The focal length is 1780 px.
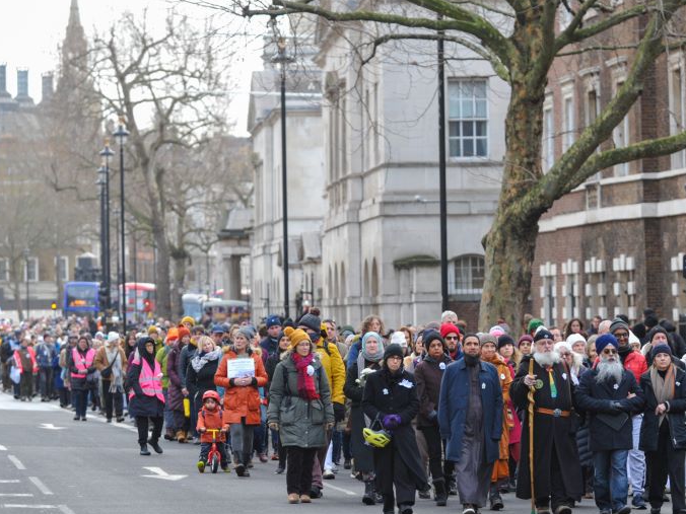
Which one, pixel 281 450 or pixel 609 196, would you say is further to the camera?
pixel 609 196

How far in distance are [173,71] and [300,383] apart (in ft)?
176

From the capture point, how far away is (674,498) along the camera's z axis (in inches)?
657

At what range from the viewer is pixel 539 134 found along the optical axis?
1132 inches

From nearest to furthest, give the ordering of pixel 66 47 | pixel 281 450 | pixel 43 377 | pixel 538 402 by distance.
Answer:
pixel 538 402 < pixel 281 450 < pixel 43 377 < pixel 66 47

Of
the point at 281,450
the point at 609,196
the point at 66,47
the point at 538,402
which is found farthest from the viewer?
the point at 66,47

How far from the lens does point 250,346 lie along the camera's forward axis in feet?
73.0

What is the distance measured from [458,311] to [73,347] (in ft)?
48.6

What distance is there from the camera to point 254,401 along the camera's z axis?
69.7 ft

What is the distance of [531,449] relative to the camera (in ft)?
54.8

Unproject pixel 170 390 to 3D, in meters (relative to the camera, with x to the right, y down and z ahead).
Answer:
(-2.69, 2.09, 27.84)

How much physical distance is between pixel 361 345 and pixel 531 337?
2094 millimetres

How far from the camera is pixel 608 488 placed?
55.4ft

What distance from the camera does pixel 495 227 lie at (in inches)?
1146

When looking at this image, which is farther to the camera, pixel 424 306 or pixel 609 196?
pixel 424 306

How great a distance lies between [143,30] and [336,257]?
17.2 metres

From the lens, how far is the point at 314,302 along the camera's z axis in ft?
215

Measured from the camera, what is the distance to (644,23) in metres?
37.4

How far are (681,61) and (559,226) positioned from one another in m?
7.82

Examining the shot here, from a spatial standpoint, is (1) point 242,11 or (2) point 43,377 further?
(2) point 43,377

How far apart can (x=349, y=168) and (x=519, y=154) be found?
1125 inches

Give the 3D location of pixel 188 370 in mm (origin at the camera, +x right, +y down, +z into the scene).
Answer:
(-2197, 1614, 25305)

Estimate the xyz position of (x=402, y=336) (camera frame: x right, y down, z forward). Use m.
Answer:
(0.71, 0.95, 21.44)
